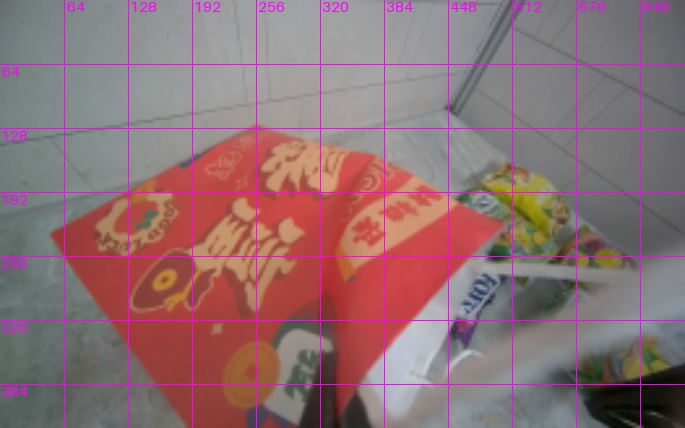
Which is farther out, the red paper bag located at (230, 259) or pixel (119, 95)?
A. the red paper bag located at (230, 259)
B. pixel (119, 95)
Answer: B.
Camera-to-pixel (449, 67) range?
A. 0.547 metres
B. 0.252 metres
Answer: A.
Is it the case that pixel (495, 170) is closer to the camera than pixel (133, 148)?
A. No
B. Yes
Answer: A.
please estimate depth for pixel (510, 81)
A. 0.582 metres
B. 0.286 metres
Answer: A.
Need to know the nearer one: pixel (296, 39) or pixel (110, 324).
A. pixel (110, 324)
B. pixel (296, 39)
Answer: A.
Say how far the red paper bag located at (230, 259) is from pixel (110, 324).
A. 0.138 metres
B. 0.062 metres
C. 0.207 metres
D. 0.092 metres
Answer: C.
